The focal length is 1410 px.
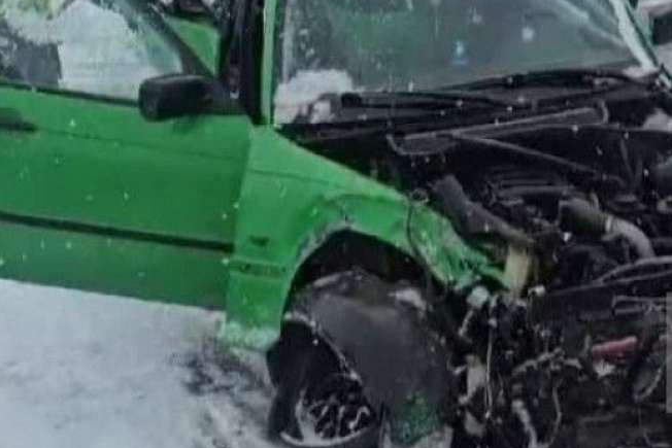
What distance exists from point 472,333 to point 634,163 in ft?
3.36

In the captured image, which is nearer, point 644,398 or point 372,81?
point 644,398

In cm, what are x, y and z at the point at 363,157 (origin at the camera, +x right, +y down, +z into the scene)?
(9, -22, 472)

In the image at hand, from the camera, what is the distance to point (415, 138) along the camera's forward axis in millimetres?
4632

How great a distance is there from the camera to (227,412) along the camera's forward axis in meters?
5.33

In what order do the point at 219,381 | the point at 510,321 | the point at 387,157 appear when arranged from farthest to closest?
the point at 219,381
the point at 387,157
the point at 510,321

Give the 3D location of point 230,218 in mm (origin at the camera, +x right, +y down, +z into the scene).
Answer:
(-369, -20, 5076)

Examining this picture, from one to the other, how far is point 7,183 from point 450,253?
2.13 meters

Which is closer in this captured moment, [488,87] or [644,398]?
[644,398]

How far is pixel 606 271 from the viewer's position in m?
3.95

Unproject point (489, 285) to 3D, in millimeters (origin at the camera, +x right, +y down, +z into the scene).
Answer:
(431, 176, 3983)

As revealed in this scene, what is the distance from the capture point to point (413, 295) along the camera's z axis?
412 centimetres

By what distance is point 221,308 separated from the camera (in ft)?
17.3

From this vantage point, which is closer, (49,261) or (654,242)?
(654,242)

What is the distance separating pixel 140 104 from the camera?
5025 mm

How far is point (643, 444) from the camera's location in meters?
4.01

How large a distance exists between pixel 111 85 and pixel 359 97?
3.50 ft

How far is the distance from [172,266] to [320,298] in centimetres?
115

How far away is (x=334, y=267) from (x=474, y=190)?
0.50m

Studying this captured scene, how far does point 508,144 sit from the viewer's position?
14.8 ft

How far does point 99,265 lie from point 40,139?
513 millimetres

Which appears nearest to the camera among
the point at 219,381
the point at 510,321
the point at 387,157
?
the point at 510,321

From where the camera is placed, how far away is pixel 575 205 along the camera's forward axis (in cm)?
415
